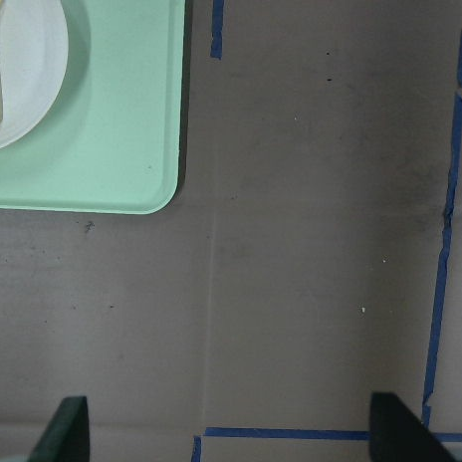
Before grasping, in my camera's picture, do I need to go up or down to point straight at the plate at (32, 34)? Answer in a sentence. Answer: To be aimed dead at the plate at (32, 34), I should move in my camera view up.
Forward distance along the gripper's pointing direction, fingertips to the plate at (32, 34), in m? Answer in a sentence. Answer: Along where the gripper points, the separation between its tips and the plate at (32, 34) is 0.283 m.
teleop check: sideways distance from claw to the plate at (32, 34), in m? Answer in a sentence. Answer: The horizontal offset in the image from the tool tip to the plate at (32, 34) is 0.160 m to the left.
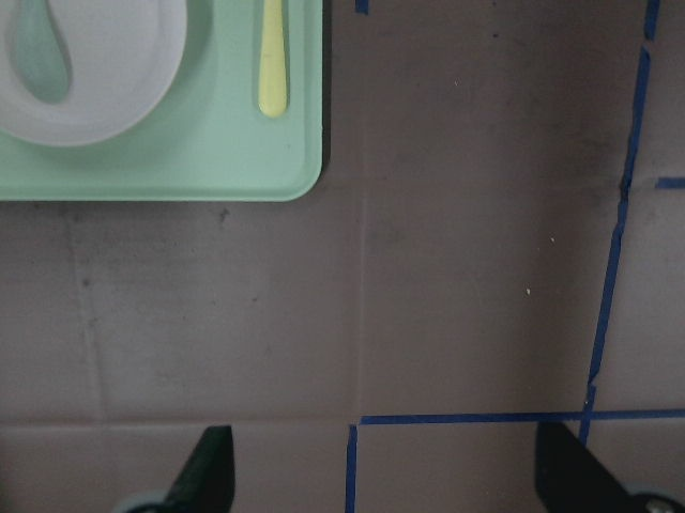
Before grasping, in my camera's picture, do I need to go up or down to point straight at the spoon at (39, 58)? Answer in a sentence. Answer: To be aimed dead at the spoon at (39, 58), I should move in my camera view up.
Forward distance along the gripper's pointing direction, fingertips to the spoon at (39, 58), in m? Answer in a sentence. Answer: Along where the gripper points, the separation between its tips and the spoon at (39, 58) is 0.241 m.
teleop check: sideways distance from claw to the plate at (124, 43), in m? Answer in a sentence. Answer: The horizontal offset in the image from the tool tip to the plate at (124, 43) is 0.185 m to the left.
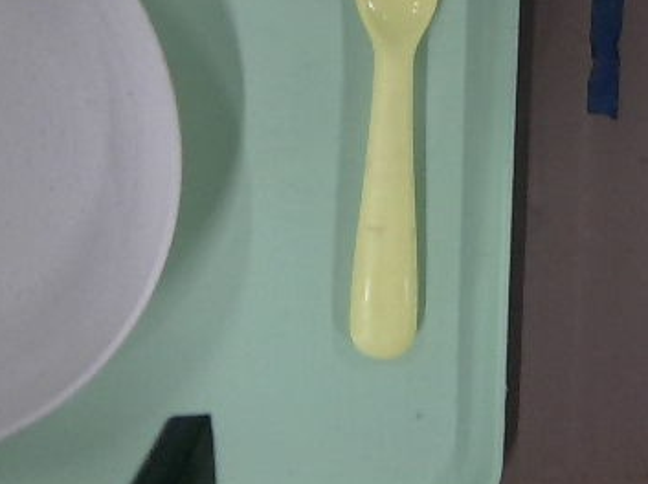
Before grasping, in my camera's picture, do I need to go up or down to point straight at the plate at (0, 77)? Answer in a sentence. Answer: To be aimed dead at the plate at (0, 77), I should move in my camera view up.
Forward distance along the gripper's pointing direction, fingertips to the plate at (0, 77), in m? Answer in a sentence. Answer: Along where the gripper points, the separation between its tips and the plate at (0, 77) is 0.105 m.
teleop check: sideways distance from claw to the plate at (0, 77), in m? Answer in a sentence. Answer: The horizontal offset in the image from the tool tip to the plate at (0, 77) is 0.137 m to the left.
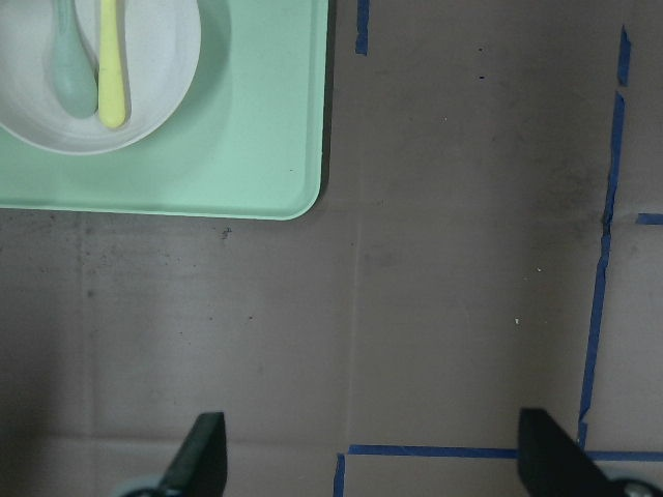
Before grasping, in my camera's picture, do I need to go up or down to point straight at the spoon at (75, 82)? Answer in a sentence. Answer: To be aimed dead at the spoon at (75, 82), I should move in my camera view up.
Forward distance along the gripper's pointing direction, fingertips to the spoon at (75, 82), in m? Answer in a sentence. Answer: Along where the gripper points, the separation between its tips and the spoon at (75, 82) is 0.271 m.
teleop check: sideways distance from claw to the spoon at (75, 82), in m? Answer in a sentence. Answer: The horizontal offset in the image from the tool tip to the spoon at (75, 82) is 0.238 m to the left.
